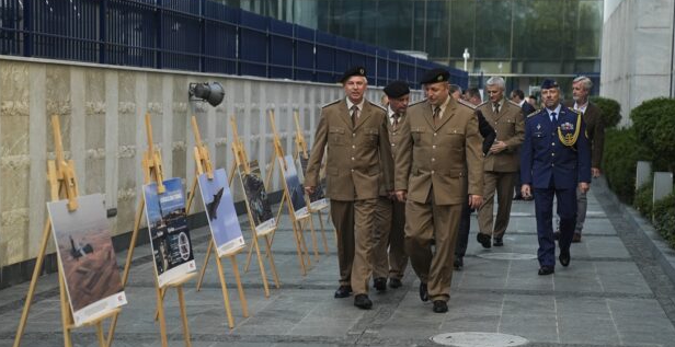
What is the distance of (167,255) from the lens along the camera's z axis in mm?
9354

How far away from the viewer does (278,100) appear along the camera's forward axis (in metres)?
24.9

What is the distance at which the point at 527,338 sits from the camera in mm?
10159

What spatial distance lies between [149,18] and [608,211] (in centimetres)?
844

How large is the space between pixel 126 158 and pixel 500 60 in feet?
170

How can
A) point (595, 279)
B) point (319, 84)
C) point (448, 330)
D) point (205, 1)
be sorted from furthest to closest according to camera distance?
point (319, 84), point (205, 1), point (595, 279), point (448, 330)

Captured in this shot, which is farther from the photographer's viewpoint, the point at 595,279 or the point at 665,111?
the point at 665,111

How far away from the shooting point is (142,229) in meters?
16.9

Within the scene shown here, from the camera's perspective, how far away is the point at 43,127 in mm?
13607

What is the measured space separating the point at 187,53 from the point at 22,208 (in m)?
6.67

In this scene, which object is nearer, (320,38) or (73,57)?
(73,57)

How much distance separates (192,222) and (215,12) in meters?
3.95

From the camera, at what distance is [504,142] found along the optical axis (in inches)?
646

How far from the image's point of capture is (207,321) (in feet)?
35.9

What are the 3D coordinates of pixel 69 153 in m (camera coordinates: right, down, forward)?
(-2.74, -0.20, 14.36)

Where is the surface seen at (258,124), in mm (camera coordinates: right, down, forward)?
(-1301, -807, 22997)

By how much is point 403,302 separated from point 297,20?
5726cm

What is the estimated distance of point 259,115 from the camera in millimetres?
23106

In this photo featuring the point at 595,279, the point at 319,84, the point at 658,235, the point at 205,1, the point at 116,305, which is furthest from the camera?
the point at 319,84

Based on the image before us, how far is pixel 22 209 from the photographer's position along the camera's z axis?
13175mm

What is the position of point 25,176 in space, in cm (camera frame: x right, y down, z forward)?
(-293, 3, 1319)

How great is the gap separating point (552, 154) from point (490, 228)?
2.30m

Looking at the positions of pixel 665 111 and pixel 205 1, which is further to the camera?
pixel 205 1
